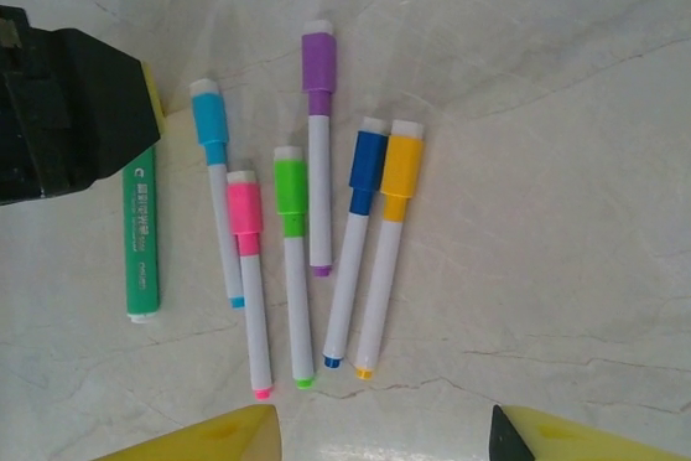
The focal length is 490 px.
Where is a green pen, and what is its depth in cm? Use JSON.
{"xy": [143, 247], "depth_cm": 26.5}
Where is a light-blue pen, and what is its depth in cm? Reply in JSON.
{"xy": [219, 196], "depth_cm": 24.2}
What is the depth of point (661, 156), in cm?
17.2
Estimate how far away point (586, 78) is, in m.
0.18
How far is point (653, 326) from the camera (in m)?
0.18
